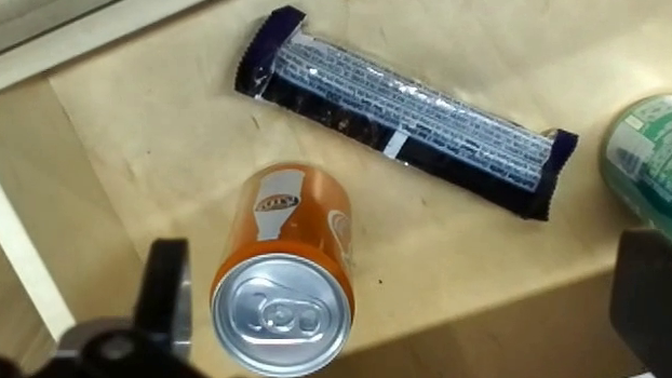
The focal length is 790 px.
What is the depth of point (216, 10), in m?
0.366
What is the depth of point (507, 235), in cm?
38.9
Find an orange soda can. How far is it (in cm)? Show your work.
Pixel: (283, 286)
Endpoints: (218, 270), (348, 270)
Span in the image = 348 - 218 = 130 px
Physical span ≈ 4.9 cm
Depth = focal length · physical span / span in the image = 790 · 4.9 / 130 = 29.8 cm
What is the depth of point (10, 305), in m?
0.771
